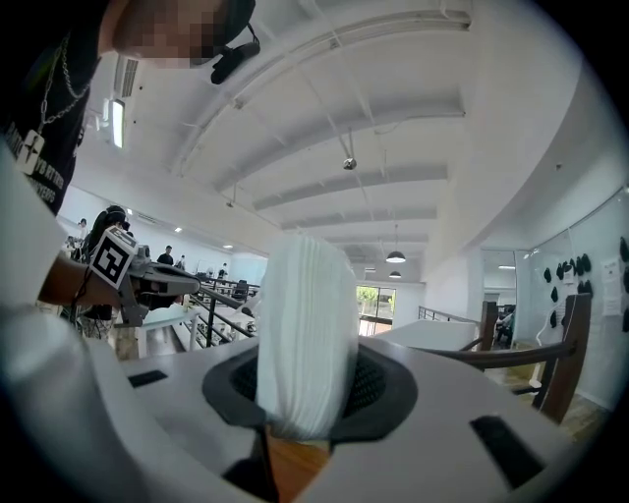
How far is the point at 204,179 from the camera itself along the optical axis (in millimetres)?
3317

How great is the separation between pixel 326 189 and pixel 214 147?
105.23 inches

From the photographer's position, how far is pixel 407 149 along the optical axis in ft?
6.642

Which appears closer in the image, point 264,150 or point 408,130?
point 408,130

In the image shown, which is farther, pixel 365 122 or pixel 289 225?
pixel 289 225

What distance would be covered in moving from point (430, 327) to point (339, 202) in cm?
362.8

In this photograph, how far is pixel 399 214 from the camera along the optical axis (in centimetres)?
384.9

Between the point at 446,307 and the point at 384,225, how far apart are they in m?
2.967

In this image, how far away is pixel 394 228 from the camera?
4560 millimetres

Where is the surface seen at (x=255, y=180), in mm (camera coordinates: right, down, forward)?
(-1513, -1915, 3456)

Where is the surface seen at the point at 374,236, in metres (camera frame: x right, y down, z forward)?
(2.324, -0.690, 5.386)

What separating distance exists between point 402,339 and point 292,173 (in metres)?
3.707

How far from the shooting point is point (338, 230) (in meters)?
5.562

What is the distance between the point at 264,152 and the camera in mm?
2537

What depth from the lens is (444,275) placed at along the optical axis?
122.88 inches

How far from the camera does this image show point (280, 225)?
603.9 cm

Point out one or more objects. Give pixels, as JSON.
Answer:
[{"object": "tissue", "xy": [307, 335]}]

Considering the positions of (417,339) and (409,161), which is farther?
(409,161)
